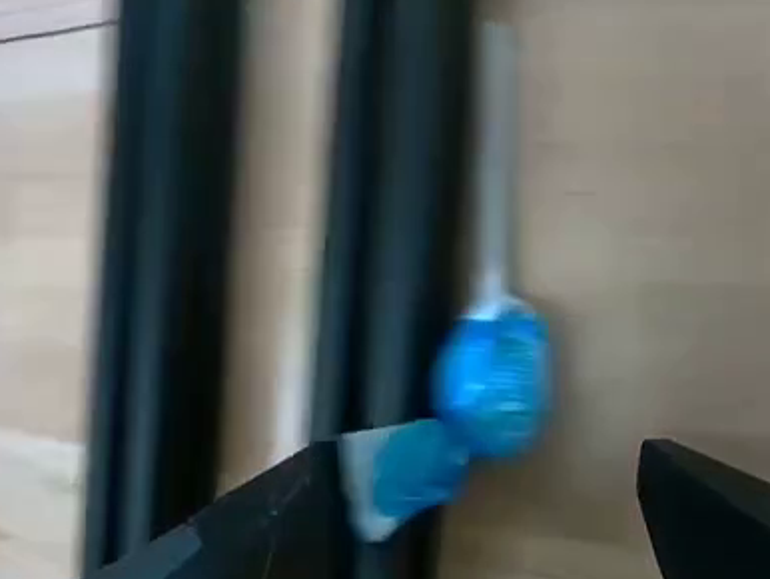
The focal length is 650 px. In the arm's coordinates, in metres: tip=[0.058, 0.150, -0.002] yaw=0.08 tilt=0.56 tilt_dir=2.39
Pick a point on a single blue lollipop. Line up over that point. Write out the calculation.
Single blue lollipop: pixel (495, 374)
Going straight down, the gripper lands at: (502, 471)
Offset right in the picture: about 0.001 m
Offset up in the picture: about 0.017 m
Picture right, in the arm's axes = (cos(yaw), sin(yaw)) = (cos(0.08), sin(0.08)) = (0.997, 0.080)
Picture up, in the arm's axes = (-sin(yaw), cos(yaw)) = (-0.080, 0.997)
Move = offset right * picture right + offset up * picture up = 0.001 * (0.997, 0.080) + 0.017 * (-0.080, 0.997) = (0.000, 0.017) m
Target = tip + move = (0.058, 0.150) + (0.000, 0.017) = (0.058, 0.167) m
Distance to move = sqrt(0.000^2 + 0.017^2) = 0.017 m
Lined up already (within 0.02 m)? 0.017 < 0.02, so yes
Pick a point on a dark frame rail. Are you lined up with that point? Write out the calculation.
Dark frame rail: pixel (387, 234)
Going straight down, the gripper lands at: (502, 471)
Offset right in the picture: about -0.018 m
Offset up in the picture: about 0.041 m
Picture right, in the arm's axes = (cos(yaw), sin(yaw)) = (cos(0.08), sin(0.08)) = (0.997, 0.080)
Picture up, in the arm's axes = (-sin(yaw), cos(yaw)) = (-0.080, 0.997)
Move = offset right * picture right + offset up * picture up = -0.018 * (0.997, 0.080) + 0.041 * (-0.080, 0.997) = (-0.021, 0.039) m
Target = tip + move = (0.058, 0.150) + (-0.021, 0.039) = (0.037, 0.189) m
Distance to move = sqrt((-0.021)^2 + 0.039^2) = 0.044 m
Lined up (within 0.02 m)? 0.044 >= 0.02, so no
